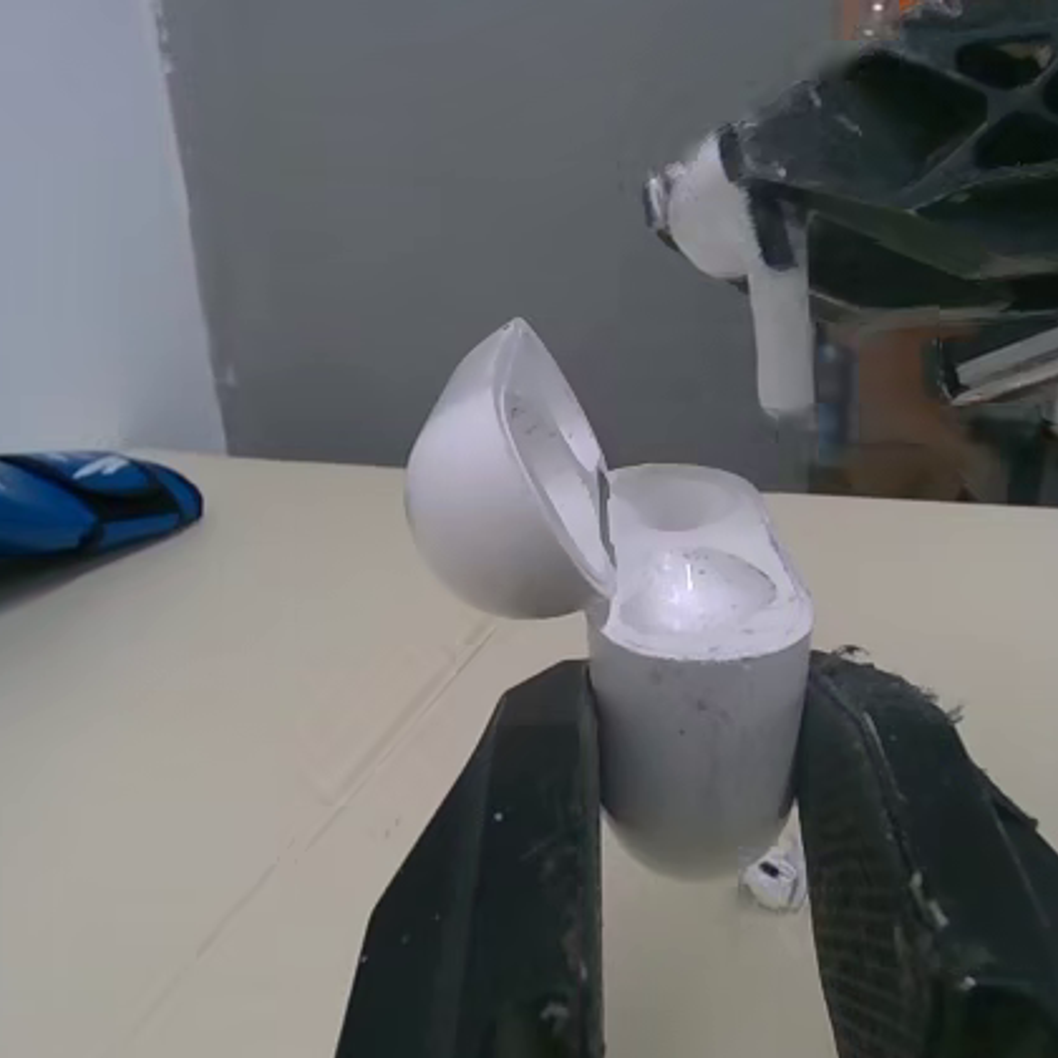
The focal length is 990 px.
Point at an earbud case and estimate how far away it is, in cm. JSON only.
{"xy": [686, 653], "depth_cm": 8.1}
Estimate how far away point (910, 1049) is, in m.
0.062
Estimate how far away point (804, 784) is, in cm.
8.8
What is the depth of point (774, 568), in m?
0.091
